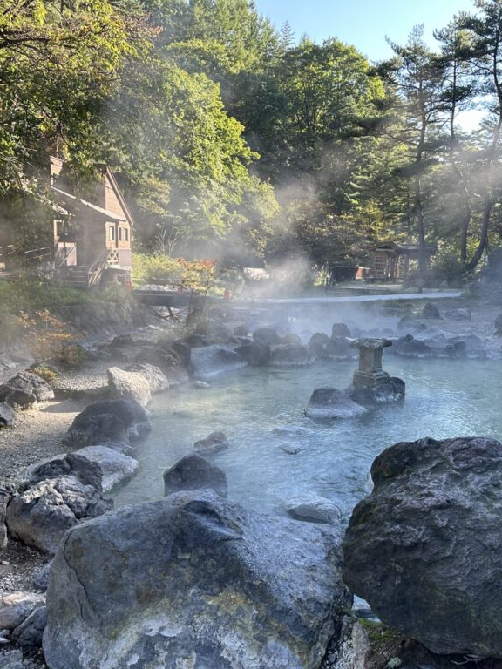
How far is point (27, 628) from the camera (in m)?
3.46
